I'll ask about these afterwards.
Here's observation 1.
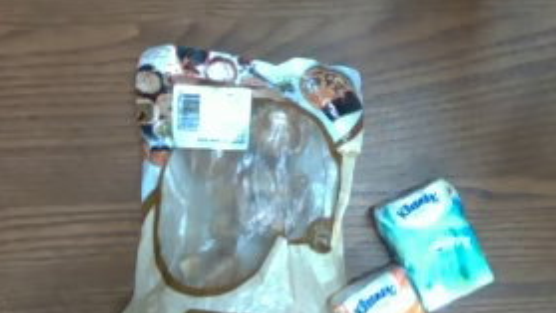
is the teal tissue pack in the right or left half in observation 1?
right
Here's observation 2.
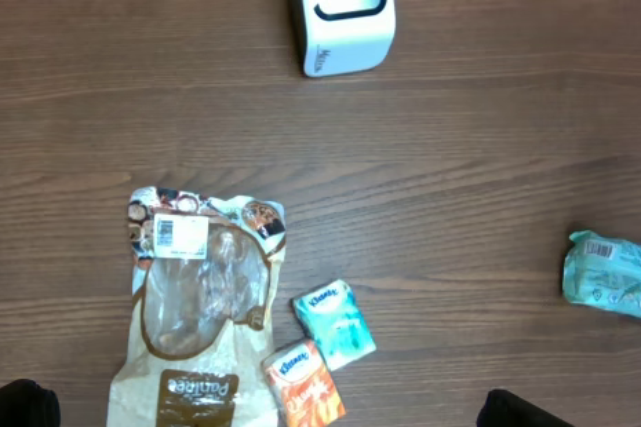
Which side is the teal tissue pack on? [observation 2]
right
